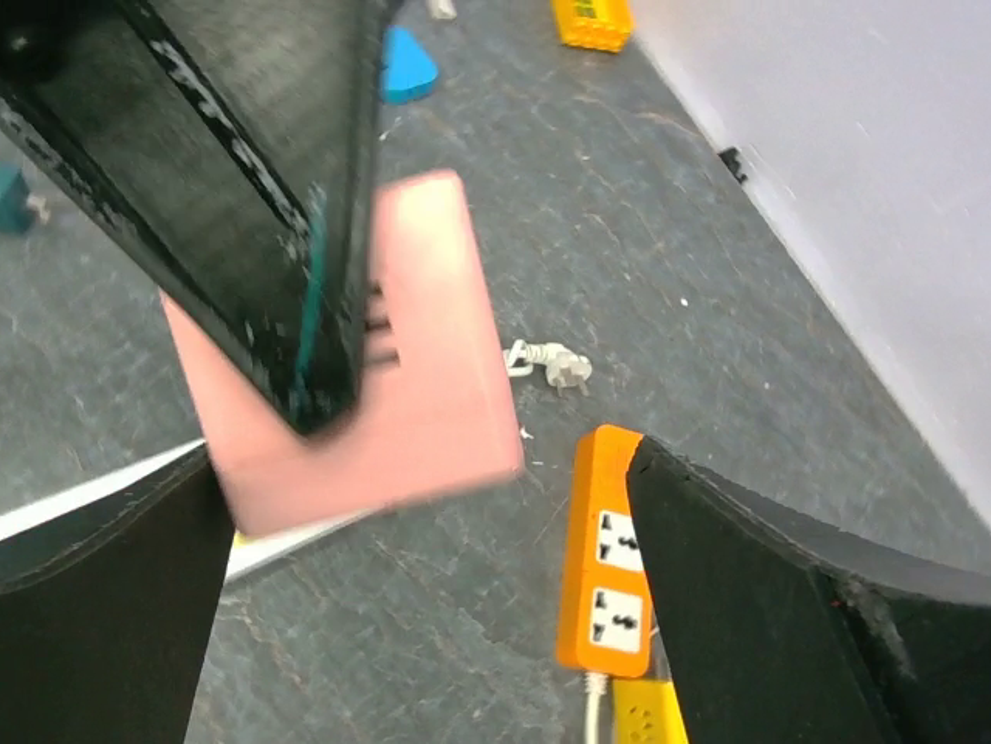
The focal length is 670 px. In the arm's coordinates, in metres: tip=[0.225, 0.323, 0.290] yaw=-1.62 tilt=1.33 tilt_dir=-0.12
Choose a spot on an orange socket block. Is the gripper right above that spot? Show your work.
Orange socket block: at (606, 608)
Spot straight below the gripper: (433, 449)
Offset right in the image ~ 0.188 m
Offset up in the image ~ -0.006 m
Image right, in the arm's axes = (cos(yaw), sin(yaw)) = (cos(-1.62), sin(-1.62)) = (-0.049, -0.999)
Image up, in the arm's axes = (-sin(yaw), cos(yaw)) = (0.999, -0.049)
Move = offset right * image right + offset up * image up = 0.188 * (-0.049, -0.999) + (-0.006) * (0.999, -0.049) = (-0.015, -0.188) m
Goal = tip + move = (0.225, 0.323) + (-0.015, -0.188) = (0.210, 0.135) m
Distance to move = sqrt((-0.015)**2 + (-0.188)**2) = 0.189 m
Lined up (within 0.02 m)? 0.189 >= 0.02, so no
